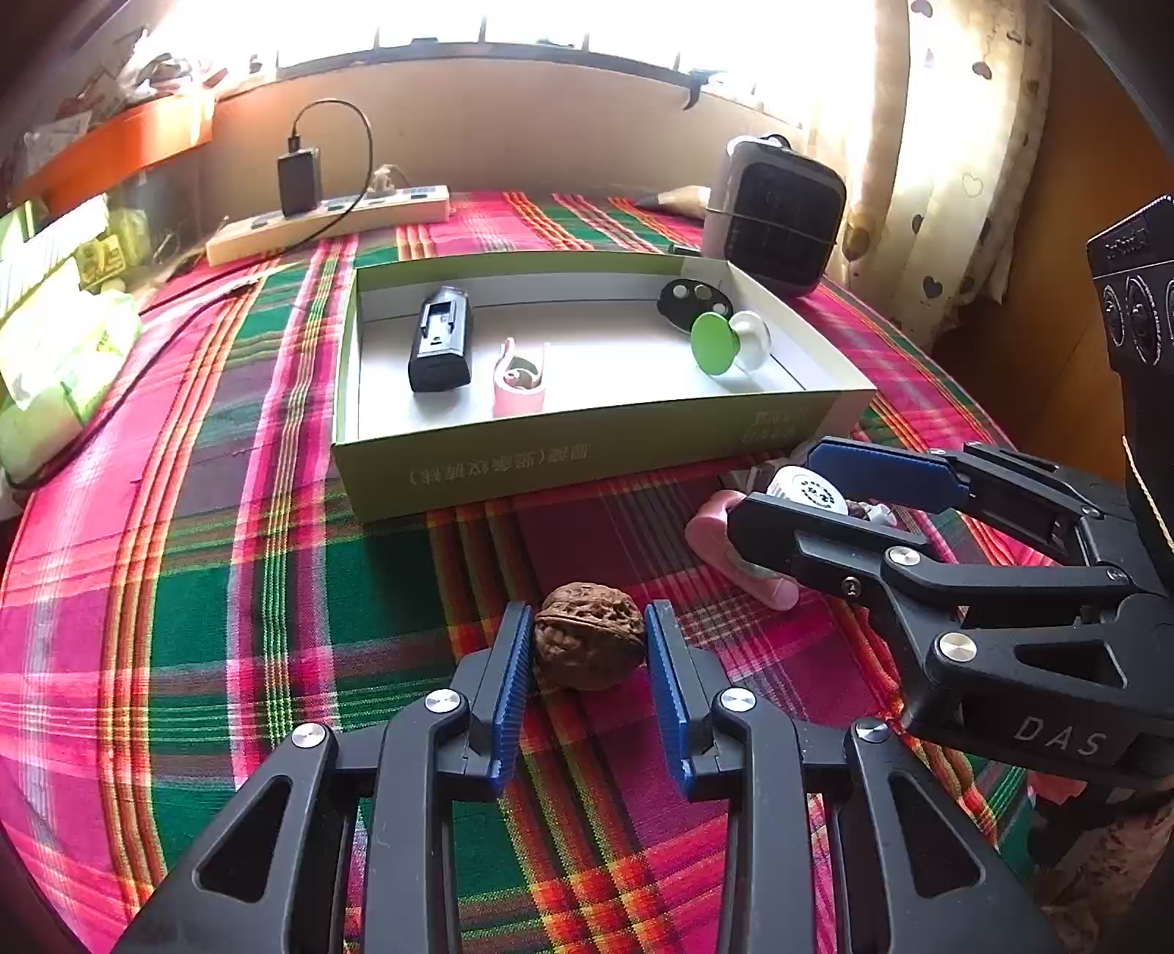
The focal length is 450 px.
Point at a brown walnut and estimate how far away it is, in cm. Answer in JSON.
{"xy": [589, 637], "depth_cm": 10.4}
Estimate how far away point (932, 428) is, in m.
0.255
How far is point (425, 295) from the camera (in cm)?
21.9
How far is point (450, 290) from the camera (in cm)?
20.2
